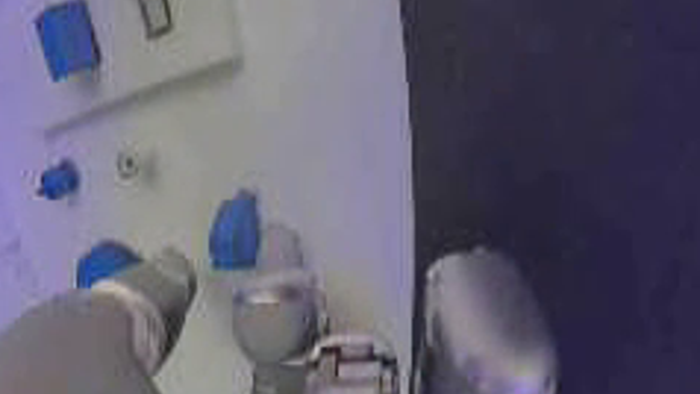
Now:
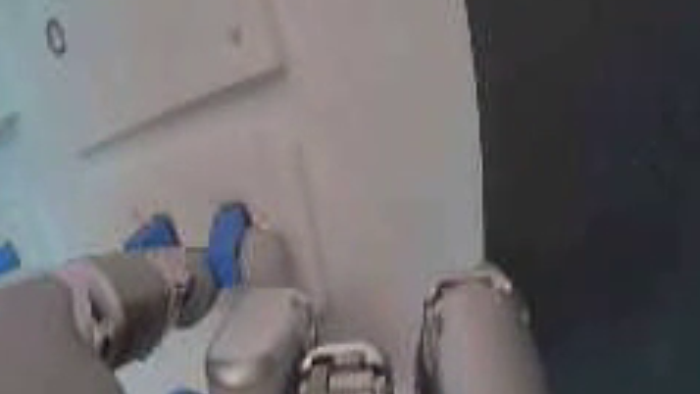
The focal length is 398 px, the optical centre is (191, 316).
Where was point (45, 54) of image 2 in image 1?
out of view
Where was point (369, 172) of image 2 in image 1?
out of view
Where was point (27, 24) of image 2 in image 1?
out of view
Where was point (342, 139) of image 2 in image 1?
out of view
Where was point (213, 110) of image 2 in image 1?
out of view
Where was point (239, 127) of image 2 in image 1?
out of view
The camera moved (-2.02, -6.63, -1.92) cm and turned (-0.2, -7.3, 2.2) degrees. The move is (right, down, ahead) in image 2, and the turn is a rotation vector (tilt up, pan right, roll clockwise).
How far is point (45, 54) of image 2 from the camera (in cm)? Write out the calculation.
Match in image 1: out of view, so can't triangulate
Depth ≈ 15.4 cm
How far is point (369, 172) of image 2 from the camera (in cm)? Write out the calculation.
Match in image 1: out of view, so can't triangulate
Depth ≈ 10.7 cm
